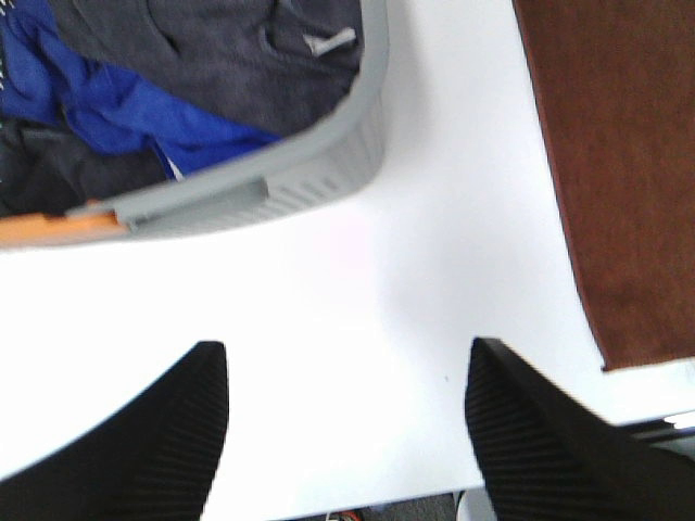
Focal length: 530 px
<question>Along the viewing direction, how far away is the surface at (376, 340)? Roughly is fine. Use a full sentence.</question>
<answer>In this image, the depth of the surface at (376, 340) is roughly 38 centimetres.</answer>
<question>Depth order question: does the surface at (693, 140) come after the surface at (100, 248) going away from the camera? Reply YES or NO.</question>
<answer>NO</answer>
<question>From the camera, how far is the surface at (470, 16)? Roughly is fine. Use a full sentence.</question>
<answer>The picture puts the surface at (470, 16) at a depth of 40 centimetres.</answer>
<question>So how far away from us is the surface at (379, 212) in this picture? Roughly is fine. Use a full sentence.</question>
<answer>Seen from the camera, the surface at (379, 212) lies at a depth of 39 centimetres.</answer>
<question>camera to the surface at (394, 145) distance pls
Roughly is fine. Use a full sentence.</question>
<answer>The range from the camera to the surface at (394, 145) is 39 centimetres.</answer>
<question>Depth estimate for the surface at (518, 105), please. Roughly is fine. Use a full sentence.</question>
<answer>The surface at (518, 105) lies at roughly 38 centimetres from the camera.</answer>
